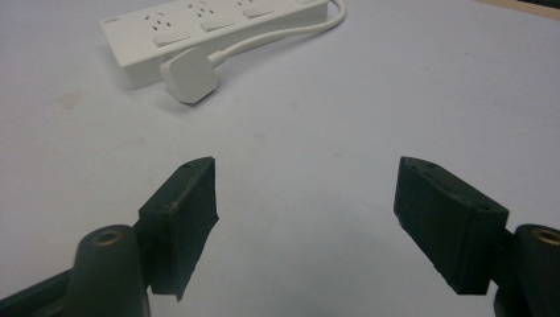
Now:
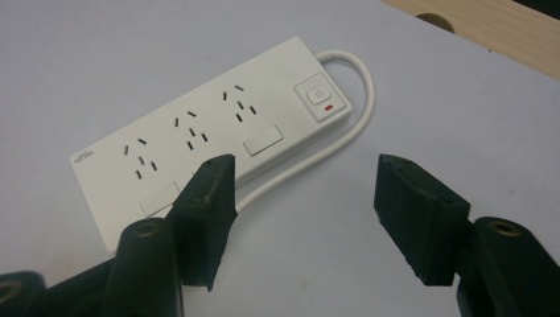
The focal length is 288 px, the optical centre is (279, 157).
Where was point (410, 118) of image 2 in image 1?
[374, 21]
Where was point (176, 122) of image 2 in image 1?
[190, 5]
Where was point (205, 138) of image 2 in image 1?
[212, 12]
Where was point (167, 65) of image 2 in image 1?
out of view
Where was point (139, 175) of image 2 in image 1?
[155, 28]
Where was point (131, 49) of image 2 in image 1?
out of view
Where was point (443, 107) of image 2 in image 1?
[399, 16]
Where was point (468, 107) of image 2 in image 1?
[418, 16]
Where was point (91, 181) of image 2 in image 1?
[114, 32]
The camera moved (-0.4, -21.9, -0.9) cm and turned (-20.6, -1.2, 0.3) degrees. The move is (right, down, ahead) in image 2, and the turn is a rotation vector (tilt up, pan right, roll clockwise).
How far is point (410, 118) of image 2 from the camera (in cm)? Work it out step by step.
In image 1: (374, 21)
Lens distortion: small
With the camera's turn undone = (374, 21) rotated by (20.6, 1.2, -0.3) degrees = (409, -143)
Shift in y = -143 - 118 = -261 px
Pixels from centre = -143 - 157 = -300 px
Depth = (focal length * move down - pixels from centre * move ahead) / shift = (288 * (-21.9) - (-300) * (-0.9)) / (-261) = (-6307.2 - 270) / (-261) = -6577.2 / (-261) = 25.2 cm
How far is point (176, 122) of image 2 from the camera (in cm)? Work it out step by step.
In image 1: (190, 5)
Lens distortion: small
With the camera's turn undone = (190, 5) rotated by (20.6, 1.2, -0.3) degrees = (167, -165)
Shift in y = -165 - 122 = -287 px
Pixels from centre = -165 - 157 = -322 px
Depth = (focal length * move down - pixels from centre * move ahead) / shift = (288 * (-21.9) - (-322) * (-0.9)) / (-287) = (-6307.2 - 289.8) / (-287) = -6597 / (-287) = 23.0 cm
